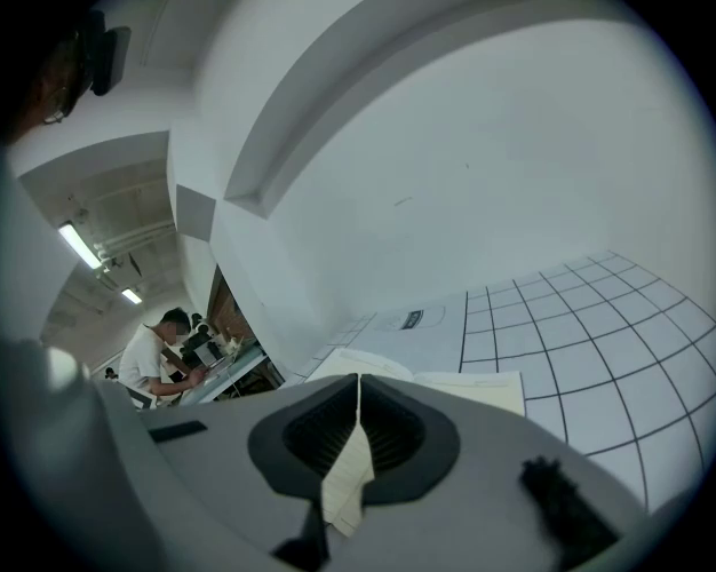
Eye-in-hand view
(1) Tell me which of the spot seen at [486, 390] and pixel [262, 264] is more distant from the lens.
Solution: Pixel [262, 264]
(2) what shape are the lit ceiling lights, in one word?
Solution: rectangular
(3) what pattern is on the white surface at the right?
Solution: it has a grid of dark lines.
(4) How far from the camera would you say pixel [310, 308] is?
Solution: 79.0 centimetres
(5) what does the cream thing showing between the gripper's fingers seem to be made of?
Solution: it looks like it's made of paper.
